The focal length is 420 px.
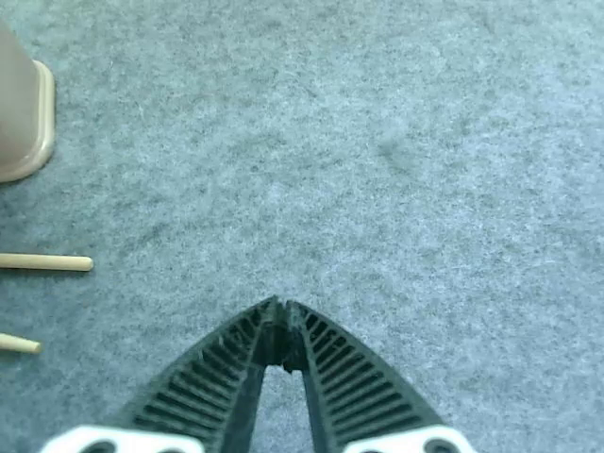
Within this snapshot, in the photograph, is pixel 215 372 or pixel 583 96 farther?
pixel 583 96

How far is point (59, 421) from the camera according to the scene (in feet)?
0.49

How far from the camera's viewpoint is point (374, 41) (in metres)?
0.24

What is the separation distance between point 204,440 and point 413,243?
12.8cm

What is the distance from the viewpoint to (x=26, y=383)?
0.511 feet

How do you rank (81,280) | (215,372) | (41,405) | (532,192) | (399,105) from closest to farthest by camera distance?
1. (215,372)
2. (41,405)
3. (81,280)
4. (532,192)
5. (399,105)

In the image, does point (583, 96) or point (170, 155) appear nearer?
point (170, 155)

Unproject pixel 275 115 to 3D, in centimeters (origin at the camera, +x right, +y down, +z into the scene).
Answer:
(-1.9, -5.5, 21.1)

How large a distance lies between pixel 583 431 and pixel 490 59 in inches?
7.20

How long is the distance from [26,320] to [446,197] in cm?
18.1

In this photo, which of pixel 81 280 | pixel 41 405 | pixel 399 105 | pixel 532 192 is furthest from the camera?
pixel 399 105

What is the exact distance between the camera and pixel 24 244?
180mm

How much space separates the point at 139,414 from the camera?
0.08 metres

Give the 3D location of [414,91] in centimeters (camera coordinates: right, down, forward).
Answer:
(5.3, -7.0, 22.1)

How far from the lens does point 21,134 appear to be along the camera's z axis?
0.608ft

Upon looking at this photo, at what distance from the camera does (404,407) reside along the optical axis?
8.5 centimetres

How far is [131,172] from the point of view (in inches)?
7.72

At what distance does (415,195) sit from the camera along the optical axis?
0.634 feet

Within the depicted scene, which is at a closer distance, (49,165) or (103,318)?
(103,318)

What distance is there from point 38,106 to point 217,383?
180 mm

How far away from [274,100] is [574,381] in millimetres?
179

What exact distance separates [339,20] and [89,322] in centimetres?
20.1

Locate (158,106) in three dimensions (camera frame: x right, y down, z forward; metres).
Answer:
(-0.077, -0.060, 0.213)
